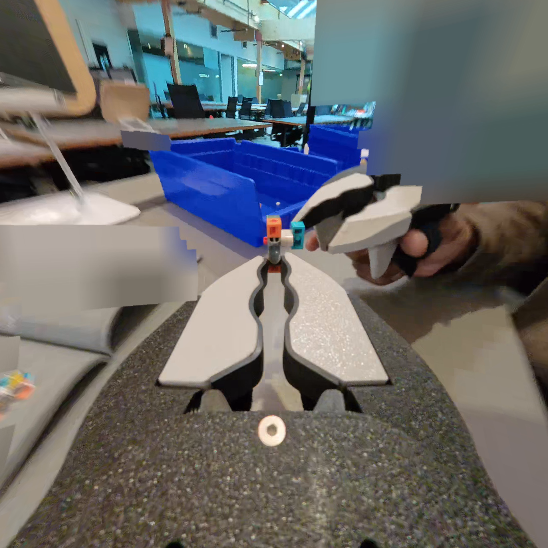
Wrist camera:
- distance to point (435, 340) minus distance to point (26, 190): -0.99 m
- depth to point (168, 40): 4.55 m
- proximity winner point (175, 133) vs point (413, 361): point (413, 361)
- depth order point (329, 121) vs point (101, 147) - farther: point (329, 121)
